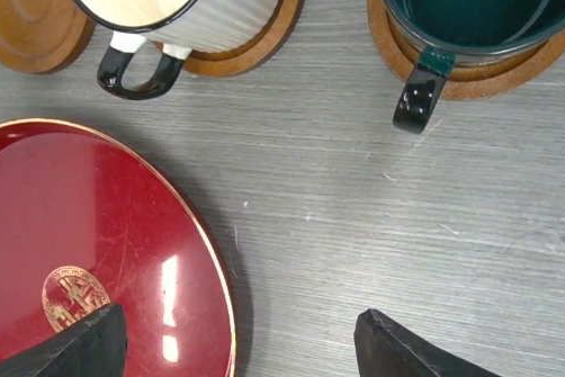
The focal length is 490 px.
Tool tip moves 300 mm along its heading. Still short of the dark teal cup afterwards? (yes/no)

no

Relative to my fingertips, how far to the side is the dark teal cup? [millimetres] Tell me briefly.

Best guess: 122 mm to the right.

